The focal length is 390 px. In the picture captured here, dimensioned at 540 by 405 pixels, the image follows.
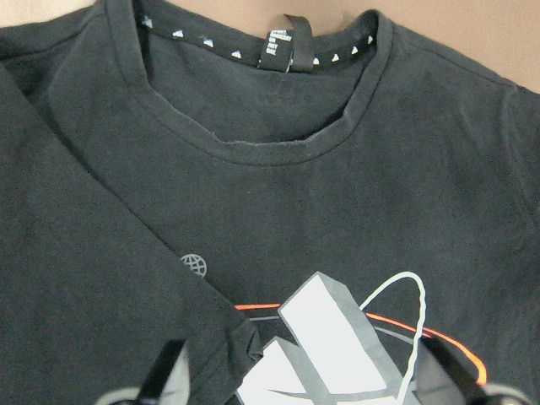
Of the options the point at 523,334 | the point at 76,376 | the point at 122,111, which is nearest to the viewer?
the point at 76,376

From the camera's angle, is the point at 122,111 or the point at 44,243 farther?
the point at 122,111

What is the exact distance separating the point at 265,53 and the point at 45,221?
0.568 ft

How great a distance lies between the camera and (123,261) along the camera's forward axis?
220mm

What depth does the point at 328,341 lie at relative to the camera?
0.246 m

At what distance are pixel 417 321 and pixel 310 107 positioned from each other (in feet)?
0.543

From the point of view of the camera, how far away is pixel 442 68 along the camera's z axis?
0.314 metres

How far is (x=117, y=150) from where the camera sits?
0.236 m

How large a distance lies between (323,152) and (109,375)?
7.35 inches

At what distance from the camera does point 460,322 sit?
276mm

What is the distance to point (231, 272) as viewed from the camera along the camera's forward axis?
9.43 inches

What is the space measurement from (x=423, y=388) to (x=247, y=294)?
0.430 feet

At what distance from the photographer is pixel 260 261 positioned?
246mm

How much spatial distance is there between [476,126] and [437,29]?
107 millimetres

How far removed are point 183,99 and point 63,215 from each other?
0.102 metres

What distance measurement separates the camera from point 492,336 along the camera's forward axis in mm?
281

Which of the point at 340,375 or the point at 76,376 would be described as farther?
the point at 340,375

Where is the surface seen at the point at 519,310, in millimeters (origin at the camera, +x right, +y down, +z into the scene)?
(188, 81, 295)

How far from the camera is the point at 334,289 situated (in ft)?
0.841

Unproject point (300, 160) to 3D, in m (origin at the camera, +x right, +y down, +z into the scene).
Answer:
(0.021, -0.029, 0.265)

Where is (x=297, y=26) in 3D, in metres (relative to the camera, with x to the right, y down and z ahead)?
(0.020, -0.126, 0.279)

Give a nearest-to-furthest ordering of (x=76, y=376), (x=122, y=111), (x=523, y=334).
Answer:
(x=76, y=376)
(x=122, y=111)
(x=523, y=334)

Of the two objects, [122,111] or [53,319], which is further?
[122,111]
